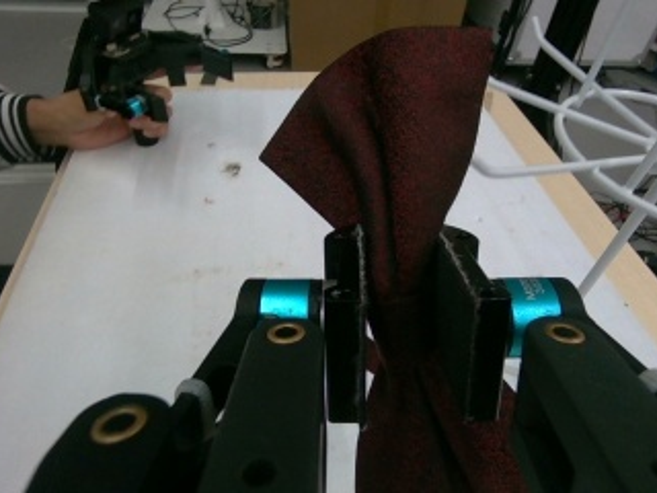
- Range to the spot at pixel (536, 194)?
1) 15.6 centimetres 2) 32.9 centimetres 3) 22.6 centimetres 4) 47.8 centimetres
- 4)
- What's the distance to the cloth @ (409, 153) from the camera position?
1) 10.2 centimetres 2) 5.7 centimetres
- 1)
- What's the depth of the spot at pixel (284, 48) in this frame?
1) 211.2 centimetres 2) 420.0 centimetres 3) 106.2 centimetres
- 1)
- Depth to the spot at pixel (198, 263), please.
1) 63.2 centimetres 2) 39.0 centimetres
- 2)
